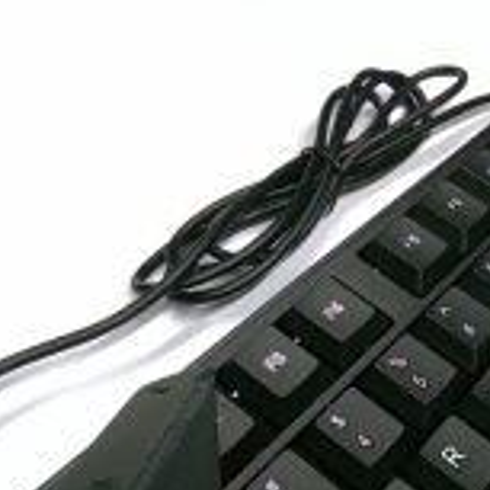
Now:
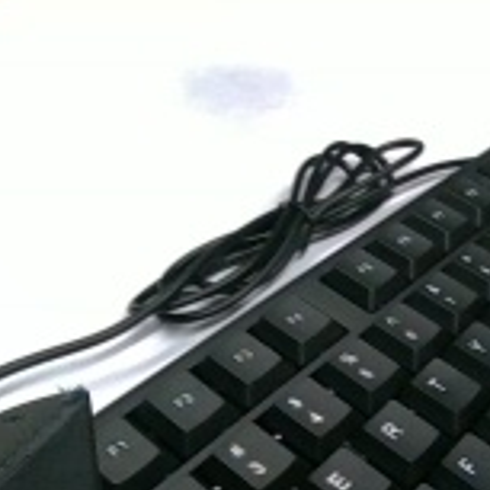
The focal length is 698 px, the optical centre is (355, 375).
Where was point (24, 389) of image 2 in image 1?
[14, 388]
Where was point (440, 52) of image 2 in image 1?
out of view
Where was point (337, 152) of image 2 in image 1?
[368, 82]
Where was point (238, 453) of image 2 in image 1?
out of view
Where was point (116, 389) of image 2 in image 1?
[123, 387]
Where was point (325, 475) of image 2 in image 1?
out of view
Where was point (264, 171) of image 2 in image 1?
[280, 103]
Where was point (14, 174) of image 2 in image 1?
out of view
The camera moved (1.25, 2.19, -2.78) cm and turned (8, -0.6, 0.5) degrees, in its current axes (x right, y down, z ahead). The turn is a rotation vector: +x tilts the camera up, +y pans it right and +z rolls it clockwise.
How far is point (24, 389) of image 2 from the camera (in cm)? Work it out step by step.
Same point in image 1: (14, 388)
Lens distortion: small
With the camera's turn undone = (14, 388) rotated by (-8, 0.6, -0.5) degrees = (19, 489)
Shift in y = 489 - 389 = 100 px
Pixels from centre = 489 - 375 = 114 px
Depth = (focal length * move down - pixels from centre * move ahead) / shift = (698 * 2.19 - 114 * (-2.78)) / 100 = (1528.62 - (-316.92)) / 100 = 1845.54 / 100 = 18.5 cm
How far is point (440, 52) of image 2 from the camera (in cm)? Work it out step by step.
Same point in image 1: out of view, so can't triangulate
Depth ~ 35.5 cm
